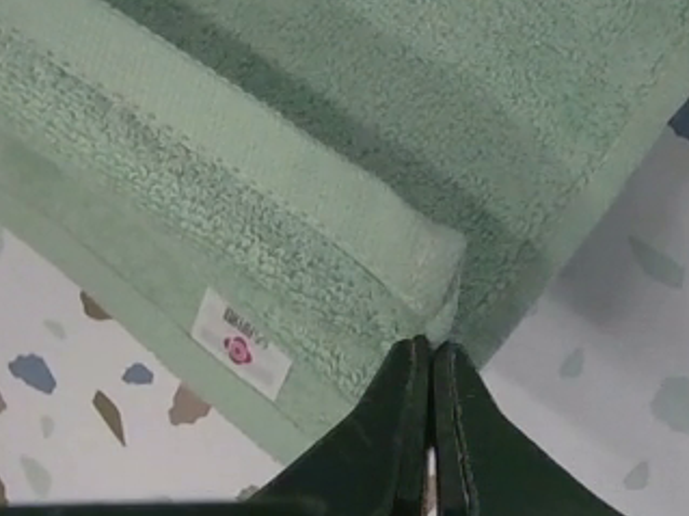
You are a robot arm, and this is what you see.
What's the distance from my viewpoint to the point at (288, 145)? approximately 0.164 m
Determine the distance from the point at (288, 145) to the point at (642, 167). approximately 0.075 m
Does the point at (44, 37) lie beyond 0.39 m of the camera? no
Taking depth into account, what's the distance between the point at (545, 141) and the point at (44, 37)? approximately 0.108 m
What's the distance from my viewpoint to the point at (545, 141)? approximately 0.176 m
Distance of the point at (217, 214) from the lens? approximately 0.171 m
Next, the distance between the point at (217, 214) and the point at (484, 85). approximately 0.062 m
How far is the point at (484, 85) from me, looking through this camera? approximately 0.179 m
